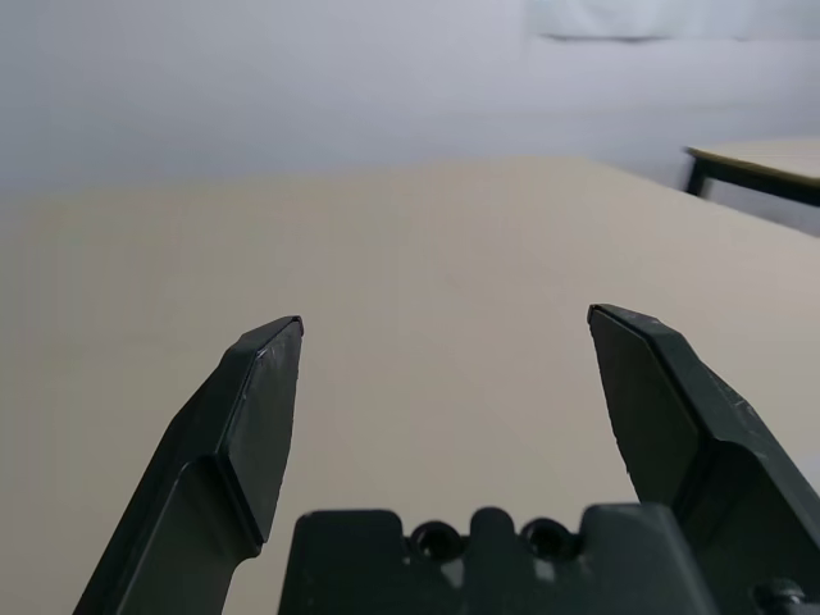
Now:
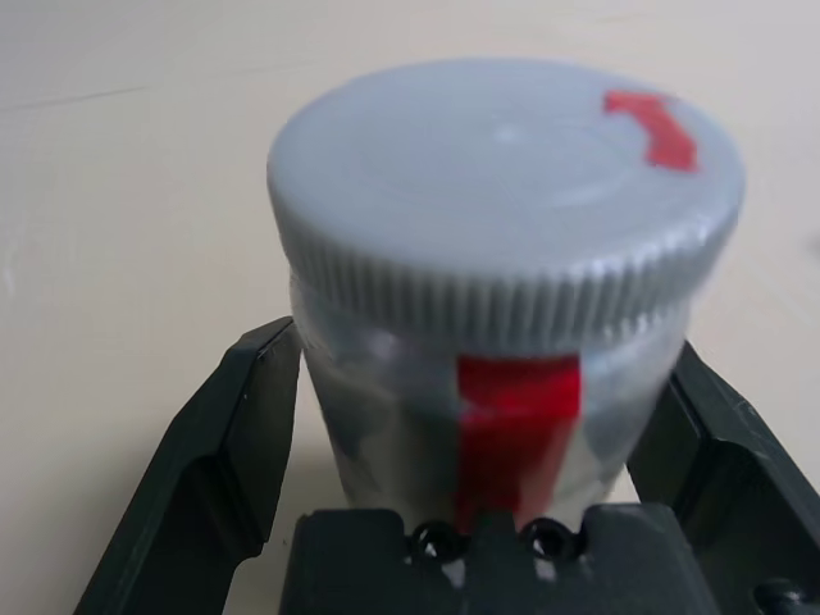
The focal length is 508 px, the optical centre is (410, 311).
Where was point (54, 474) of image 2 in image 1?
out of view
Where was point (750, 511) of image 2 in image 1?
on the gripper
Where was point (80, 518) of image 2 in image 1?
out of view
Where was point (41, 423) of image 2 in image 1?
out of view
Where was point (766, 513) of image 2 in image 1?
on the gripper
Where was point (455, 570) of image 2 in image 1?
on the gripper
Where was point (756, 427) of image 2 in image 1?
on the gripper
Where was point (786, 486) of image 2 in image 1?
on the gripper
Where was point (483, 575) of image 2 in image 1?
on the gripper
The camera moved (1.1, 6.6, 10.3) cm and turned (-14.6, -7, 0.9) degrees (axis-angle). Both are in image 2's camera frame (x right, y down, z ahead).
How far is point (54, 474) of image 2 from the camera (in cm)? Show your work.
Same point in image 1: out of view, so can't triangulate
Depth ≈ 15.0 cm
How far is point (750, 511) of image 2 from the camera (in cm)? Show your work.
Same point in image 1: it moves with the camera, so can't triangulate
Depth ≈ 7.0 cm
